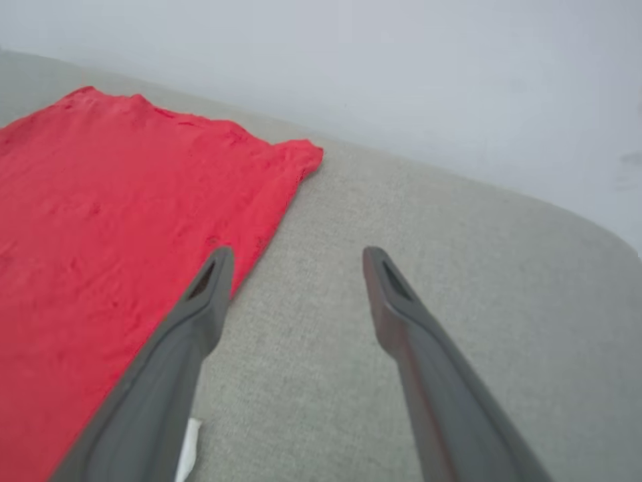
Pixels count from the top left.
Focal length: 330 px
Question: what depth is the point at (172, 94) at
(Unit: inches) A rough figure will do. Just the number.
Answer: 18

Question: Okay, the point at (544, 189) versus the point at (493, 25): which one's closer to the camera?
Answer: point at (493, 25)

Question: Answer this for the image: the point at (581, 115) closer to the camera than the point at (499, 334)?
Answer: No.

